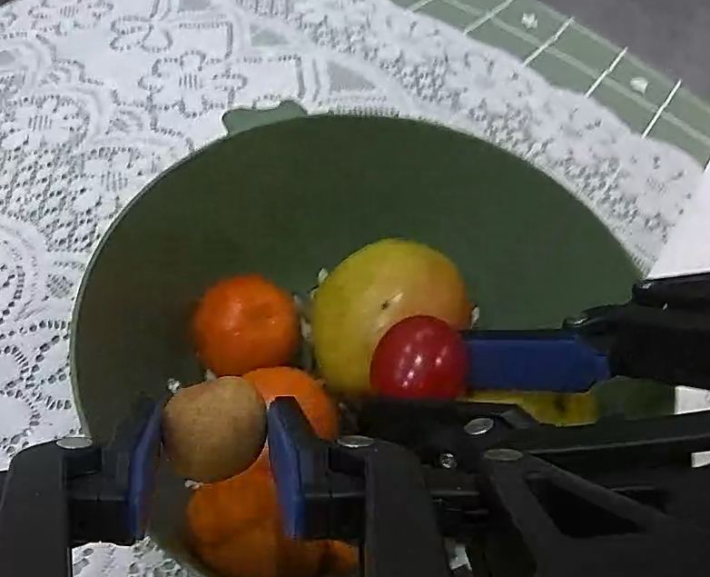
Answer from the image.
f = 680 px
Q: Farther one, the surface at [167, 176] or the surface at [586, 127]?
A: the surface at [586, 127]
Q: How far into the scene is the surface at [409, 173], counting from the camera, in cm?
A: around 27.9 cm
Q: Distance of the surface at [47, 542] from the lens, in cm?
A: around 7.1 cm
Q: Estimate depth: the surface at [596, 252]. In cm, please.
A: around 24.9 cm
